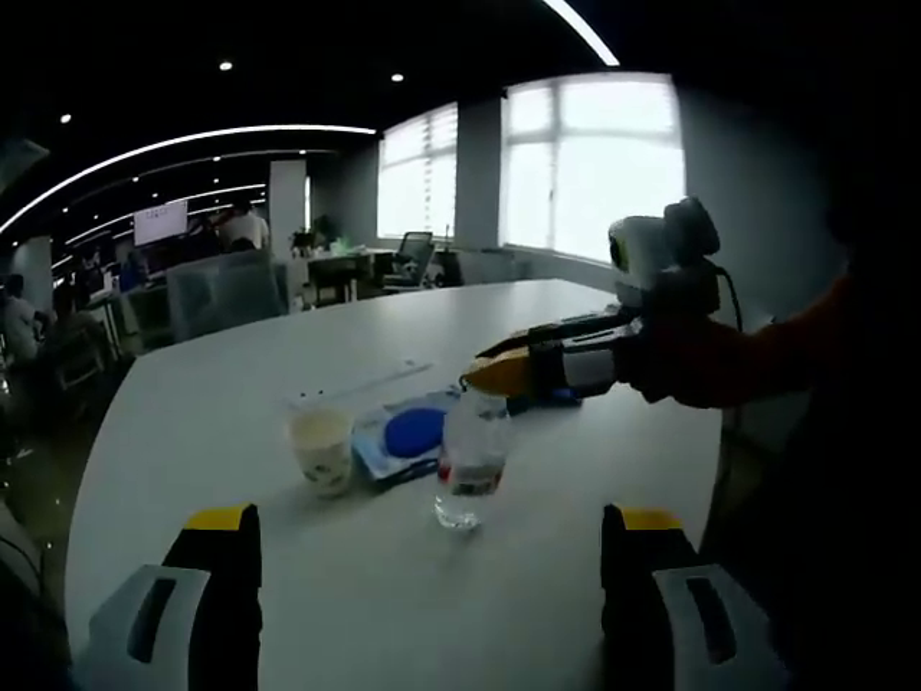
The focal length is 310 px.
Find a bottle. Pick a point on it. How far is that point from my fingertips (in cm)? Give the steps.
Where the fingertips would meet: pixel (441, 482), depth ≈ 12.4 cm
Bottle: pixel (478, 425), depth ≈ 22.0 cm
Ahead = object depth - fingertip depth = 22.0 - 12.4 = 9.6 cm
Right of the fingertips ≈ 2.5 cm
Down from the fingertips ≈ -0.6 cm
Distance = √(ahead² + right² + down²) = √(9.6² + 2.5² + (-0.6)²) = 9.9 cm
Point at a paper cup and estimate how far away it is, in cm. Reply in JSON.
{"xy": [318, 432], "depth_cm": 30.4}
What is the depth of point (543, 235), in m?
2.543
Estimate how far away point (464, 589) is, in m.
0.220
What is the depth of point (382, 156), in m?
4.057
